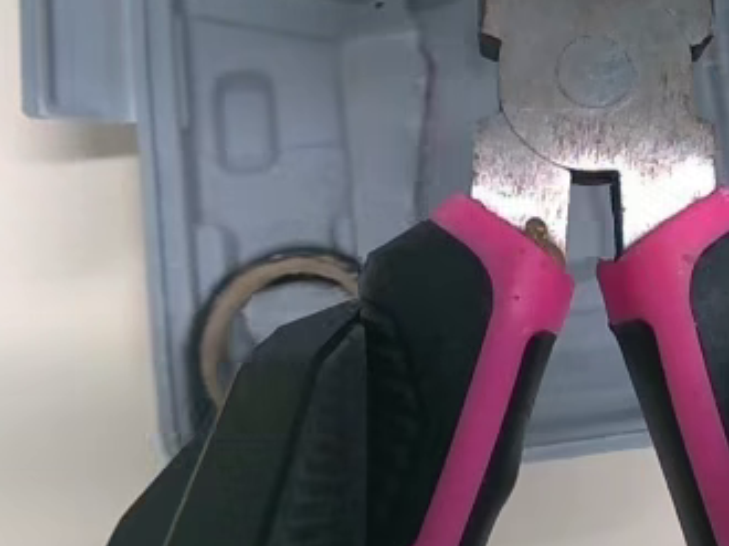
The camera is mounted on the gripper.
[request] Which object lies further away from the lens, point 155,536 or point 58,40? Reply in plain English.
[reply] Of point 155,536 and point 58,40, the camera is farther from point 58,40.
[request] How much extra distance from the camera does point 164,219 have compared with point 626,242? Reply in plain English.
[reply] The additional distance from the camera to point 164,219, beyond point 626,242, is 0.103 metres.
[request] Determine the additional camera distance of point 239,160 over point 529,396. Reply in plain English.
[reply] Along the viewing axis, point 239,160 lies beyond point 529,396 by 0.110 metres.
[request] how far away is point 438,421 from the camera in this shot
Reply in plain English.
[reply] The distance between the lens and point 438,421 is 0.083 metres.
